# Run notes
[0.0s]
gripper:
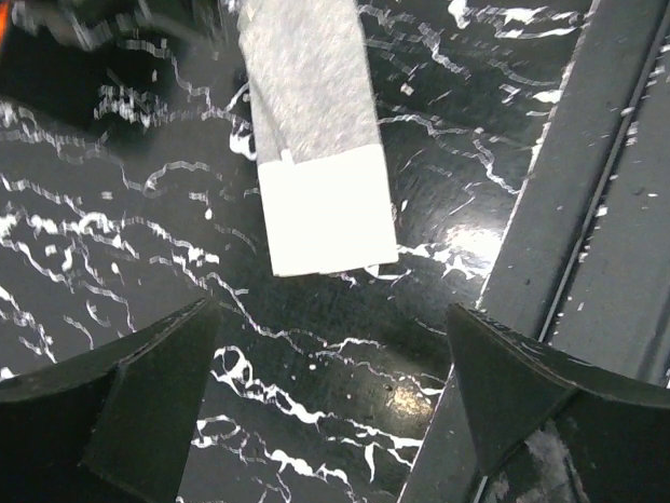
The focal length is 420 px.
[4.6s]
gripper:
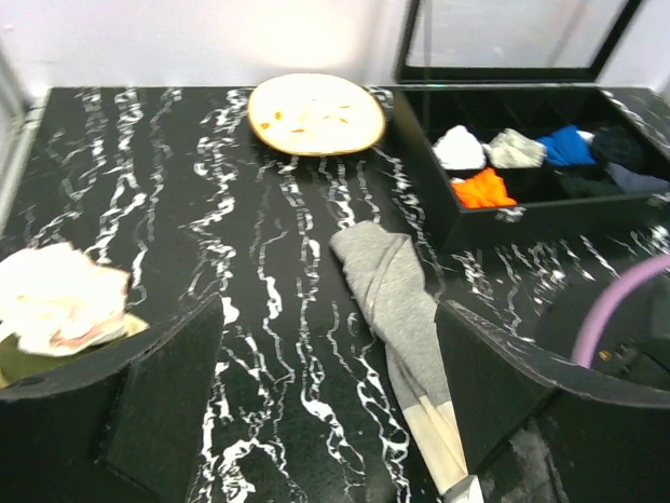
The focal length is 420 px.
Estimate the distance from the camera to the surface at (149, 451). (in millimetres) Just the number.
90
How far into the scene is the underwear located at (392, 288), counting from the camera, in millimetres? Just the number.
453
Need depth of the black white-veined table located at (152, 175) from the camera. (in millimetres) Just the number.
543
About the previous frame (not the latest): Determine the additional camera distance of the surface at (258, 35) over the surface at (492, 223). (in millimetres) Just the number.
39
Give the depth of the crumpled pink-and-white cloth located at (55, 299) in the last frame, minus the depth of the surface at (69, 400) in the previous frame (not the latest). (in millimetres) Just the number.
288
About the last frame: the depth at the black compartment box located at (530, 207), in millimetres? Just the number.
480
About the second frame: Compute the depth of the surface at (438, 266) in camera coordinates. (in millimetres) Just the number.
509
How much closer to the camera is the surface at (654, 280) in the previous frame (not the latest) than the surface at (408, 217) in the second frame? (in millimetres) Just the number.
324
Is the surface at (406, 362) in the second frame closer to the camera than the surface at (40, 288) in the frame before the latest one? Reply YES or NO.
NO.
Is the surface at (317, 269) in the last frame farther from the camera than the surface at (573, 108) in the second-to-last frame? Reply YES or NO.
YES.
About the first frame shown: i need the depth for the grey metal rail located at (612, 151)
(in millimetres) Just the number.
245
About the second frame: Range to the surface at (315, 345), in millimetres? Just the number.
428
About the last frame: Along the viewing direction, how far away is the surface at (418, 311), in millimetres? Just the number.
449
